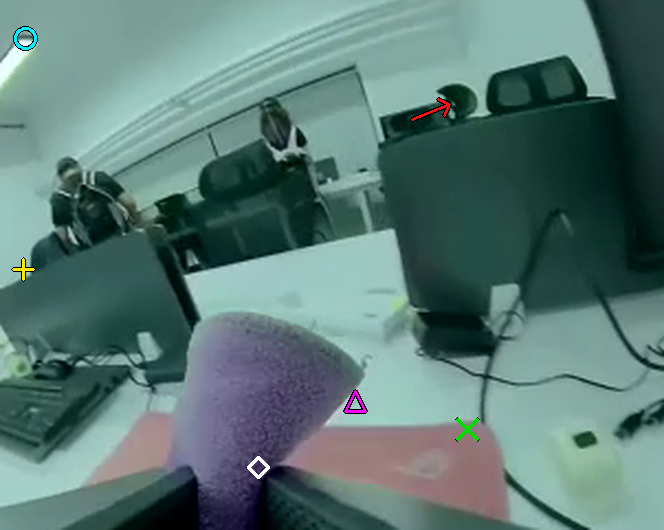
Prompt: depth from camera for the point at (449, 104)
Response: approx. 1624 mm

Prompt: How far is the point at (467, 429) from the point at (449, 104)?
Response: approx. 1690 mm

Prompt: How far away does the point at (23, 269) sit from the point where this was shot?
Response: approx. 3027 mm

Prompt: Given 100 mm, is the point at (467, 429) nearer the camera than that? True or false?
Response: false

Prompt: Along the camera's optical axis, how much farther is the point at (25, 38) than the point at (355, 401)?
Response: approx. 1295 mm

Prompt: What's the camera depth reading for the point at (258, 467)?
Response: approx. 87 mm

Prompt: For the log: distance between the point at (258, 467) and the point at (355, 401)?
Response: approx. 306 mm

